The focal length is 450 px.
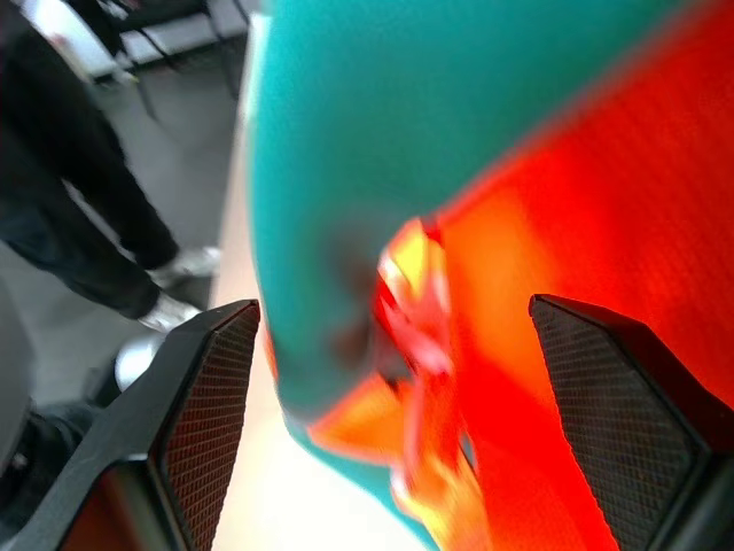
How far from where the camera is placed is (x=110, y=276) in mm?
907

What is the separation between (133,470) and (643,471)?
70 mm

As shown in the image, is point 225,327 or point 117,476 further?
point 225,327

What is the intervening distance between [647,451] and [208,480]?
66 millimetres

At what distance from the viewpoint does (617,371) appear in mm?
71

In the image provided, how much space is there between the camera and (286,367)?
105mm

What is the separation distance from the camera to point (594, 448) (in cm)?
7.7

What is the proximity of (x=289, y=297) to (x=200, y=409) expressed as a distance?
0.034 meters

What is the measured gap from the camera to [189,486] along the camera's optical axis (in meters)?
0.065

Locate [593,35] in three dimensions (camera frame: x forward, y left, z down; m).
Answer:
(0.075, -0.039, -0.040)

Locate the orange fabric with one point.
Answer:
(596, 195)

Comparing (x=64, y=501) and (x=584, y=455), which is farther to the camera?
(x=584, y=455)

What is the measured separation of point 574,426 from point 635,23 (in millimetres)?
74

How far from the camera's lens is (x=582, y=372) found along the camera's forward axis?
0.081 m

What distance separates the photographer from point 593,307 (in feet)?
0.286

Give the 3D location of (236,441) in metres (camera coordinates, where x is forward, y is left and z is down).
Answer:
(0.087, 0.024, 0.032)

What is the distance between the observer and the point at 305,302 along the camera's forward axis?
0.326 feet
